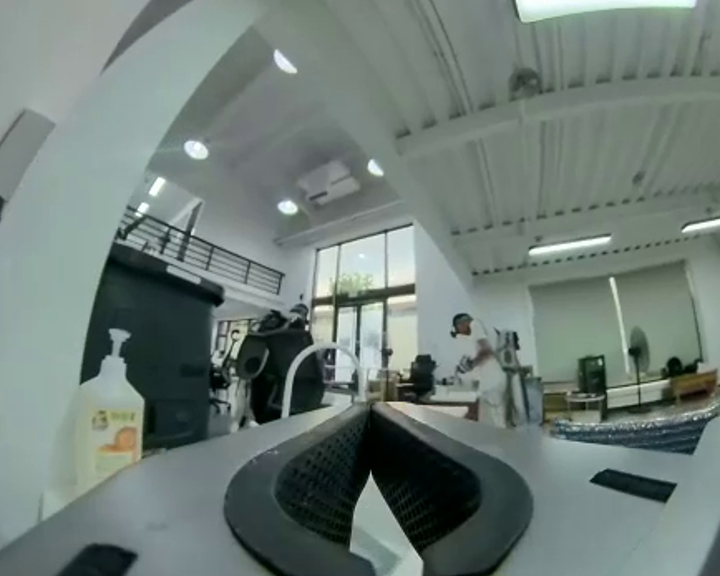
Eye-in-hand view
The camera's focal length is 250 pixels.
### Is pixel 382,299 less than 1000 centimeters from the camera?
yep

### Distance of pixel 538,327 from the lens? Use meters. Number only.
4.138

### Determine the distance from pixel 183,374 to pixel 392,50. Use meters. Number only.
2.076

